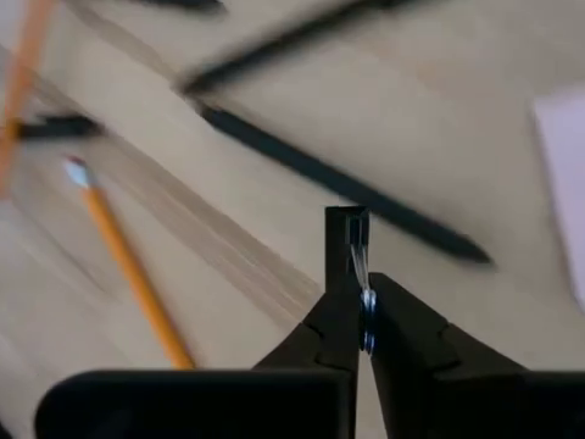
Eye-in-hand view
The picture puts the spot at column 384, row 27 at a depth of 161 mm.
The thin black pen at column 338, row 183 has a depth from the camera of 165 mm.
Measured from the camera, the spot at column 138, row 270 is 207 mm away.
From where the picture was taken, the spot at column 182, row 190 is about 198 mm away.
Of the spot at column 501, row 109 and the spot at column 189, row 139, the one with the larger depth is the spot at column 189, row 139.
